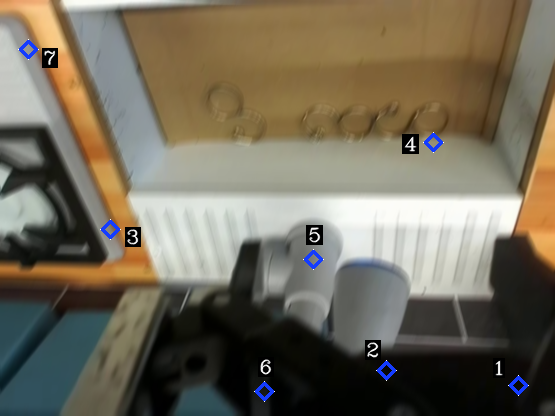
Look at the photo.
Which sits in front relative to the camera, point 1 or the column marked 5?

point 1

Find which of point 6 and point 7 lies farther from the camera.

point 7

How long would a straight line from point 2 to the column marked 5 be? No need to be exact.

25 cm

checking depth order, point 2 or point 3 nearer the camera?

point 2

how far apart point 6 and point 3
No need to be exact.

33 cm

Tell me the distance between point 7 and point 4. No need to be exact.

32 cm

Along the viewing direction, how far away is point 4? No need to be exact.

37 cm

